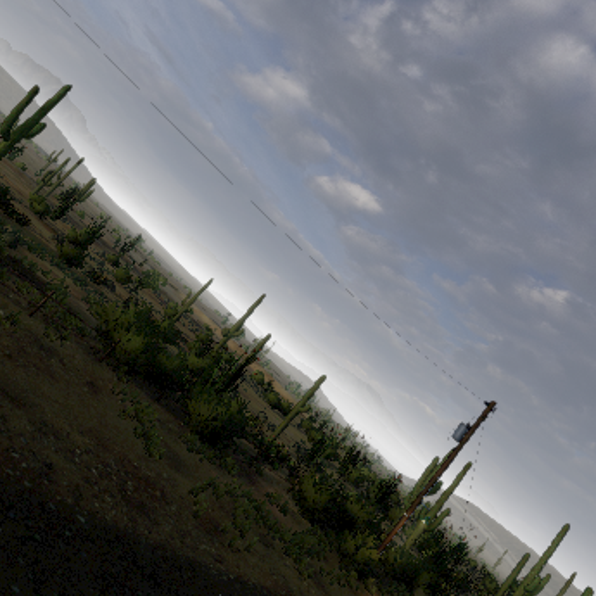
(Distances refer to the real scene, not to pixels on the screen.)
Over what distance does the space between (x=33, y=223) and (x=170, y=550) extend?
43.4 m

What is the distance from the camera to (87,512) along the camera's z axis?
925 cm

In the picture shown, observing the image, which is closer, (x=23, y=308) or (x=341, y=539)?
(x=23, y=308)

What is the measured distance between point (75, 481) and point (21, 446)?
1.13 metres

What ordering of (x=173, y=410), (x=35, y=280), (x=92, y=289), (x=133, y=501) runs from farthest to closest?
(x=92, y=289), (x=35, y=280), (x=173, y=410), (x=133, y=501)

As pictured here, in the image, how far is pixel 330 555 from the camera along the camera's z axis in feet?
65.5

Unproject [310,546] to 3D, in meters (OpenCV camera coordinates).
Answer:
(0.46, 8.27, 19.04)

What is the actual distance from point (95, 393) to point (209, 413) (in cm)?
465

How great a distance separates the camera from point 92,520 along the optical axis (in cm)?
915

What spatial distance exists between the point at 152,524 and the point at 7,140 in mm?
24946

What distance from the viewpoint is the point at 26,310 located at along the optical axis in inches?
645

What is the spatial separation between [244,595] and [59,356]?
7701mm

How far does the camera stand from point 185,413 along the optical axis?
21107mm

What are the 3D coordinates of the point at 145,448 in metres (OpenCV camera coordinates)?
(-3.80, 3.76, 14.43)

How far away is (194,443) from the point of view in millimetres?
17416

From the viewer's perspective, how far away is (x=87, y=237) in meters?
60.3

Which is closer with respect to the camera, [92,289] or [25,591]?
[25,591]

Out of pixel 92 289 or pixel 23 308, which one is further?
pixel 92 289

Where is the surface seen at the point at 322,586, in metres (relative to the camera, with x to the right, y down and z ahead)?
(0.75, 8.32, 16.57)

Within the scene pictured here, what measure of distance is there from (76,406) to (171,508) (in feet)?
10.4

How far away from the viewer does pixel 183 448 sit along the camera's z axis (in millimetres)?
17071

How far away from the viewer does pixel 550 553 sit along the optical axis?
141ft

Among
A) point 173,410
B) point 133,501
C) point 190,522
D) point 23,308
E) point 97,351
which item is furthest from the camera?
point 173,410
